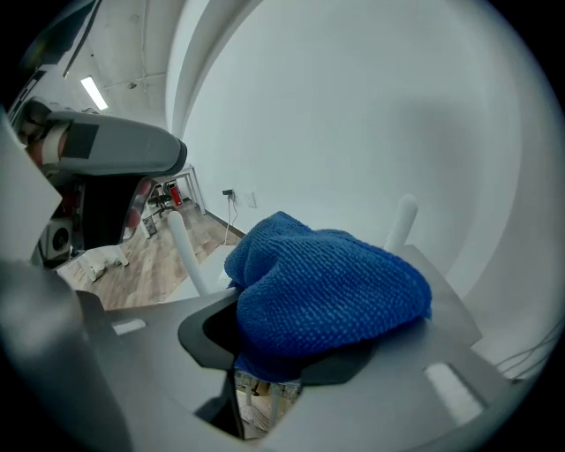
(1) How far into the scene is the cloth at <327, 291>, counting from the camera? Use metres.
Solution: 0.054 metres, roughly.
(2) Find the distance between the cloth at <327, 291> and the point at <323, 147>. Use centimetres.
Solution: It's about 39.0 centimetres.
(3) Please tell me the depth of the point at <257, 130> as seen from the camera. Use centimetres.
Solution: 49.1 centimetres or so.
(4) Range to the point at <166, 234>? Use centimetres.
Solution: 138.7 centimetres from the camera.
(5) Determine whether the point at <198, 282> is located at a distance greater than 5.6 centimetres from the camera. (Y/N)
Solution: Y
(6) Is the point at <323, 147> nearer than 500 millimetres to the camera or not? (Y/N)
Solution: Y
